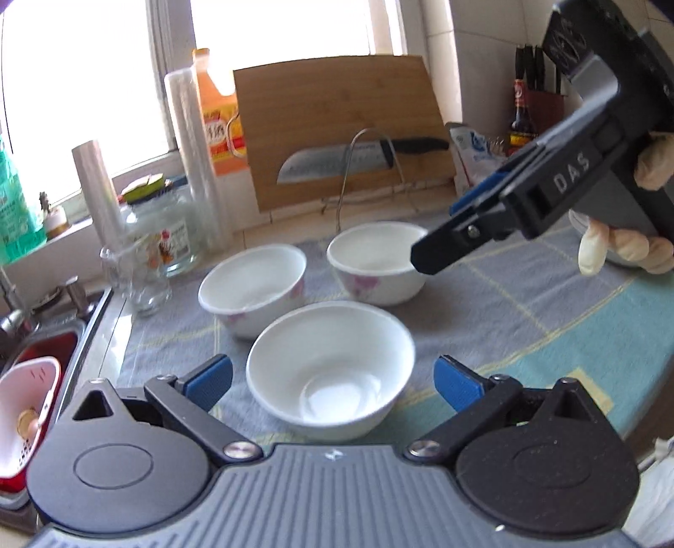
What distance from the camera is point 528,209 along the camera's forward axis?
93mm

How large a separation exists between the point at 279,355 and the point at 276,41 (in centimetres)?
63.7

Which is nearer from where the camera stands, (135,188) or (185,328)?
(185,328)

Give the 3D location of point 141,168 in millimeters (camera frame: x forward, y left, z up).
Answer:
(512, 387, 231)

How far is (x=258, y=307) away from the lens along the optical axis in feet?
0.810

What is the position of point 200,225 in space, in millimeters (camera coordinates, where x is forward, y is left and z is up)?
(452, 208, 91)

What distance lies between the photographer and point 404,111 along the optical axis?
1.531ft

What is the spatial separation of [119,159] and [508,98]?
0.867 metres

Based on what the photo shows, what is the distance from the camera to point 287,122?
428 mm

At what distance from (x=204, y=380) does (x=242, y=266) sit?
23.4cm

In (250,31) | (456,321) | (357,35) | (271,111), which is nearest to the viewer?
(456,321)

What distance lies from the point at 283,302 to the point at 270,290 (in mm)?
81

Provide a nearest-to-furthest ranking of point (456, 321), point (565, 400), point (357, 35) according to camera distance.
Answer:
point (565, 400), point (456, 321), point (357, 35)

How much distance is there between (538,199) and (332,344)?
0.595 ft

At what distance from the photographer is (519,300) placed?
285mm

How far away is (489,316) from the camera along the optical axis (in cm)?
27.5

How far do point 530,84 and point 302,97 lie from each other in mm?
529

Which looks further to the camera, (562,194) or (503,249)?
(503,249)

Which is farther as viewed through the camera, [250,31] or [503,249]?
[250,31]

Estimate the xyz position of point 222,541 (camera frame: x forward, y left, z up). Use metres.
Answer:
(0.034, 0.017, -0.039)

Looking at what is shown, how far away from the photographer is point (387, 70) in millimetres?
450

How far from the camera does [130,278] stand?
1.044ft

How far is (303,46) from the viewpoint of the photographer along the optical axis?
534 millimetres
